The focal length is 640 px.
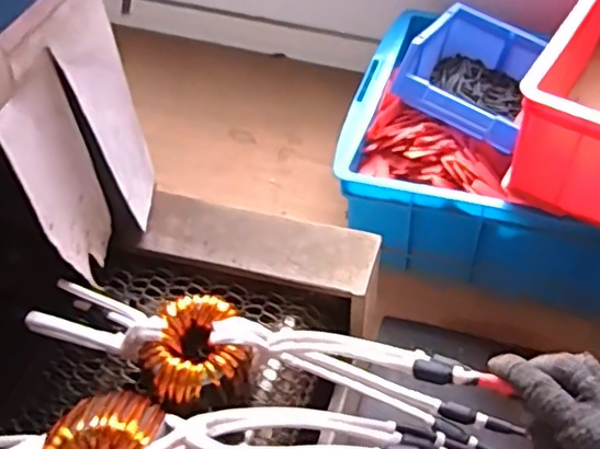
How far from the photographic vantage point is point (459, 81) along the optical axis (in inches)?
33.91

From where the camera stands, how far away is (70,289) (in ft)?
1.705

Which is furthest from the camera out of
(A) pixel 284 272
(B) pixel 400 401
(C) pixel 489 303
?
(C) pixel 489 303

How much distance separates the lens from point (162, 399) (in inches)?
18.28

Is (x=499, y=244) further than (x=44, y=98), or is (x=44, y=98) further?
(x=499, y=244)

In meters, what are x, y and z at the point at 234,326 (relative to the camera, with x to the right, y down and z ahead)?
(-0.047, 0.076, 0.481)

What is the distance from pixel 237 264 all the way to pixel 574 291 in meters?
0.442

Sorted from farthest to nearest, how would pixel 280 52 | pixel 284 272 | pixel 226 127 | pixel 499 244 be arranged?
1. pixel 280 52
2. pixel 226 127
3. pixel 499 244
4. pixel 284 272

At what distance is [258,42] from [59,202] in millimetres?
745

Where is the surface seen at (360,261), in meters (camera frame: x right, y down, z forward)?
(0.055, 0.033, 0.569)

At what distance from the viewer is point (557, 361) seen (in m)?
0.401

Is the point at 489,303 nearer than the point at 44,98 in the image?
No

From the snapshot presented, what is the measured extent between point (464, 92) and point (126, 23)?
63.2cm

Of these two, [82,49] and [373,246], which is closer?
[82,49]

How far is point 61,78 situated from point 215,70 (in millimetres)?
703

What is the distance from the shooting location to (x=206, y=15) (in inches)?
45.81

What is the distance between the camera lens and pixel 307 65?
3.962 feet

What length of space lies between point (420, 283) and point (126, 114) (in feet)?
1.455

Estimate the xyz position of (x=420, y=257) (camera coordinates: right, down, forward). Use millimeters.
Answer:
(156, 43, 809)

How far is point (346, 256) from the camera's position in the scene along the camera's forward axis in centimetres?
57.3

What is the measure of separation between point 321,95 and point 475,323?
1.735 feet

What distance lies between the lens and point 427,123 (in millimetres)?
791

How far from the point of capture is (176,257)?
22.74 inches
